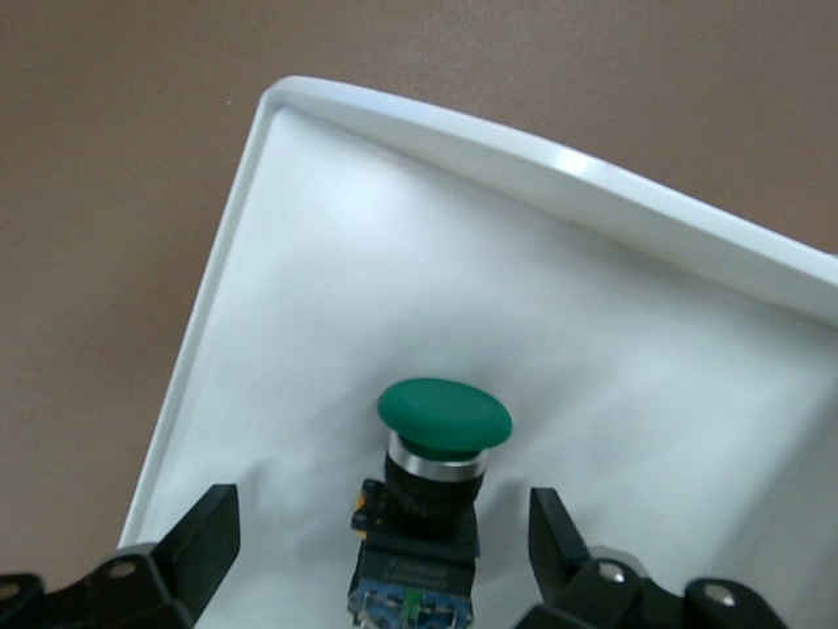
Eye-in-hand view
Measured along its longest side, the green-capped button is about 3.7 centimeters.
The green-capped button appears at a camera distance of 14.3 centimeters.
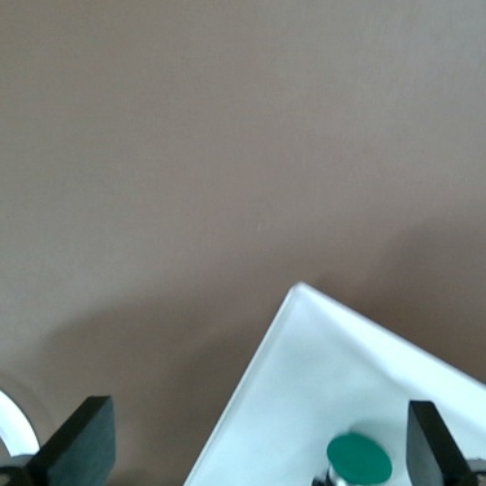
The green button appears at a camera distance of 28.6 centimeters.
